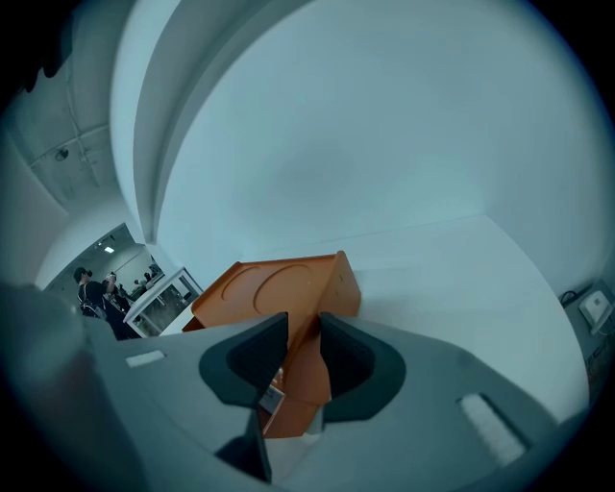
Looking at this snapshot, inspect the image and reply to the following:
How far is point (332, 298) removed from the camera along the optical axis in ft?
0.41

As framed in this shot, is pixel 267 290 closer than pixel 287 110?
Yes

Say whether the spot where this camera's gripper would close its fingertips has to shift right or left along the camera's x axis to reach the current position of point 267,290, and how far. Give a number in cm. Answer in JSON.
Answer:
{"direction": "left", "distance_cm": 4.0}

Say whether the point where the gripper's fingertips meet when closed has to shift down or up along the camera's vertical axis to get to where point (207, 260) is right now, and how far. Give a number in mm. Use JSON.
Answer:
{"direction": "down", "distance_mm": 64}

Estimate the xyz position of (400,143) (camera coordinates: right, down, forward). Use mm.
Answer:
(164, -179, 202)

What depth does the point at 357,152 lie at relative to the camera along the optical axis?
24.3 centimetres

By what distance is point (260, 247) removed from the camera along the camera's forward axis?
529 mm

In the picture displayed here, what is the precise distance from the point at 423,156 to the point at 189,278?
2171mm

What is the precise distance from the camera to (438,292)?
0.14m

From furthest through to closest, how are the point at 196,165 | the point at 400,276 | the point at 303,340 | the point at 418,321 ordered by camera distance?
the point at 196,165
the point at 400,276
the point at 418,321
the point at 303,340

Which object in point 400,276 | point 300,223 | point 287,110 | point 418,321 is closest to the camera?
point 418,321

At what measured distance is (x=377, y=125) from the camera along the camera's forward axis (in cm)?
20.1

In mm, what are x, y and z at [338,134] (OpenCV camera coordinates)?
(59, -212, 237)

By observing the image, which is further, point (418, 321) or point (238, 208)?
point (238, 208)

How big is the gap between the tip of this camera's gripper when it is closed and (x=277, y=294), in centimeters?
5.0

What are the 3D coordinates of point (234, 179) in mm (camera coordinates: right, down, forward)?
(-228, -203, 402)

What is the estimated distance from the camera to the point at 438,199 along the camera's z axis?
0.720 feet

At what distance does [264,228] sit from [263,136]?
0.885ft

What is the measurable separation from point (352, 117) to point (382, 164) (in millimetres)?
105

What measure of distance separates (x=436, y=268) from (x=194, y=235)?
1091mm

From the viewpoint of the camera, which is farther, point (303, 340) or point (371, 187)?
point (371, 187)

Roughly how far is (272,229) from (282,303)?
1.129 ft

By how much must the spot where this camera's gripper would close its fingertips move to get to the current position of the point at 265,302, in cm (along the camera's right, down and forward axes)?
(-3.9, 0.9, 4.0)

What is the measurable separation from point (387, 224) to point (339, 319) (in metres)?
0.27

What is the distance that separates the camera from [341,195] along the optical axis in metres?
0.31

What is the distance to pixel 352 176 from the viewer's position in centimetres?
27.3

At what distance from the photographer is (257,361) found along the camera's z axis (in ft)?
0.21
